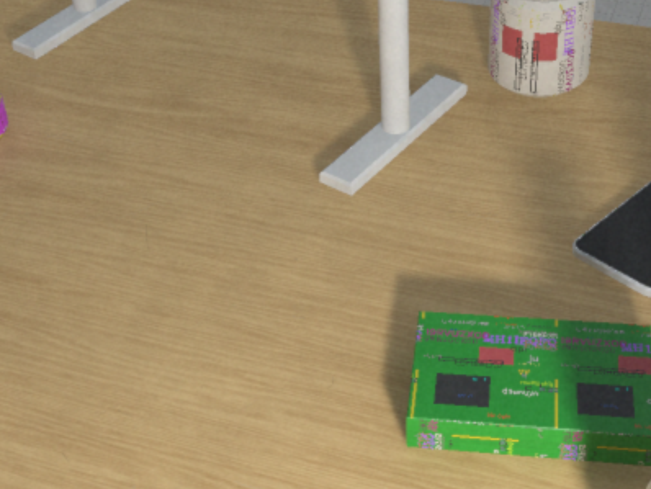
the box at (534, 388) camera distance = 771 mm
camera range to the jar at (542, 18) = 990 mm
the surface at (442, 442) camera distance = 769 mm
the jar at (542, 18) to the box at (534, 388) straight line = 343 mm
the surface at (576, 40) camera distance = 1010 mm
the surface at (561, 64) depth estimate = 1019 mm
